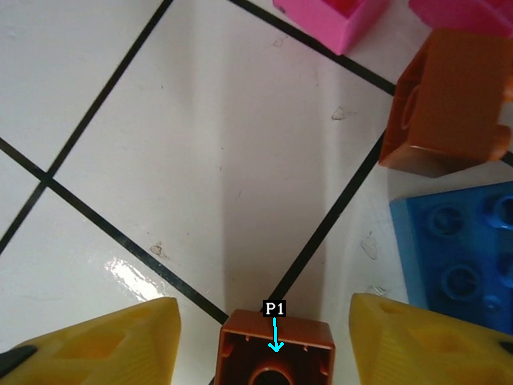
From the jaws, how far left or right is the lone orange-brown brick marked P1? 4mm right
